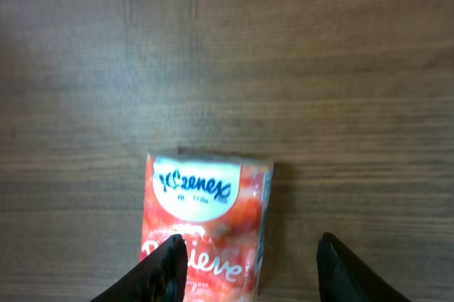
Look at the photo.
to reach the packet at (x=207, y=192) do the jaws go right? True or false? false
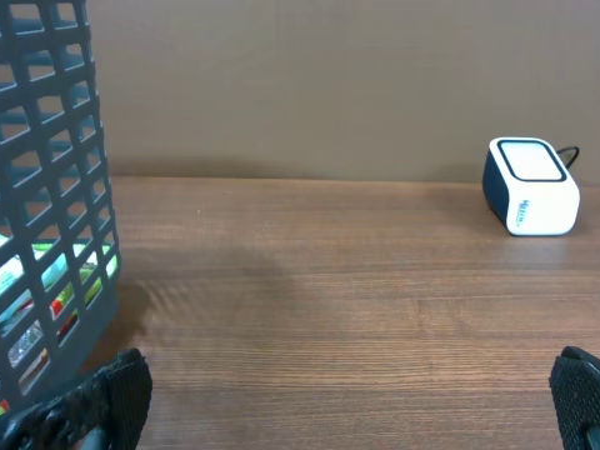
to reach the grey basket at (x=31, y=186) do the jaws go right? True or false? false
